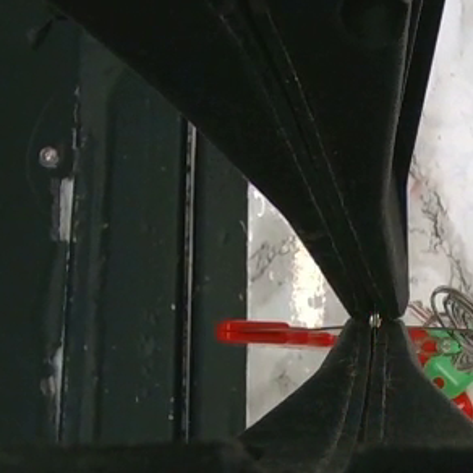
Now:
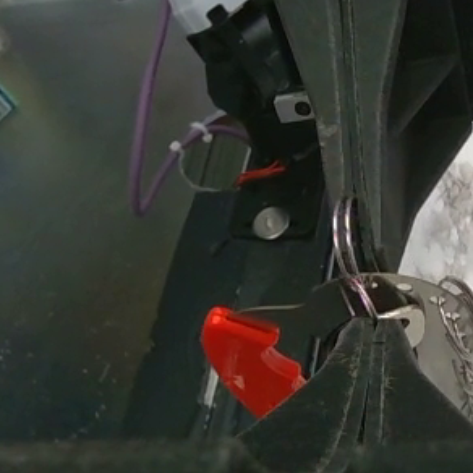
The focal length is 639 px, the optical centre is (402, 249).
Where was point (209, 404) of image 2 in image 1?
[67, 239]
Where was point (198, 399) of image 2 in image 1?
[52, 235]
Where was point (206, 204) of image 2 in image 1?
out of view
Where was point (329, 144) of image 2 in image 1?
moved
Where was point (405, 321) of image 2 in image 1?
moved
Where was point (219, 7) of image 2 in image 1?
out of view
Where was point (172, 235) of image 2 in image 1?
out of view
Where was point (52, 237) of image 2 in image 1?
out of view
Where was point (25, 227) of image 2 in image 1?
out of view
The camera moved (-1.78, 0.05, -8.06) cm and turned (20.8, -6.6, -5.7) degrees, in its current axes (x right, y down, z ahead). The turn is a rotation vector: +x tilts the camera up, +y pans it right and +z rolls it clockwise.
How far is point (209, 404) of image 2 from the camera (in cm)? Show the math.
Match in image 1: (67, 239)
Lens distortion: small
Corrected for the turn = (67, 239) rotated by (-20.8, 6.6, 5.7) degrees = (133, 443)
Disparity in x = 133 - 209 = -76 px
Pixels from centre = 133 - 402 = -269 px
Depth = (focal length · move right - pixels from centre · move ahead) / disparity = (639 · (-1.78) - (-269) · (-8.06)) / (-76) = (-1137.42 - 2168.14) / (-76) = -3305.56 / (-76) = 43.5 cm
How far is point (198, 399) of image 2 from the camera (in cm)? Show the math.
Match in image 1: (52, 235)
Lens distortion: small
Corrected for the turn = (52, 235) rotated by (-20.8, 6.6, 5.7) degrees = (120, 438)
Disparity in x = 120 - 198 = -78 px
Pixels from centre = 120 - 402 = -282 px
Depth = (focal length · move right - pixels from centre · move ahead) / disparity = (639 · (-1.78) - (-282) · (-8.06)) / (-78) = (-1137.42 - 2272.92) / (-78) = -3410.34 / (-78) = 43.7 cm
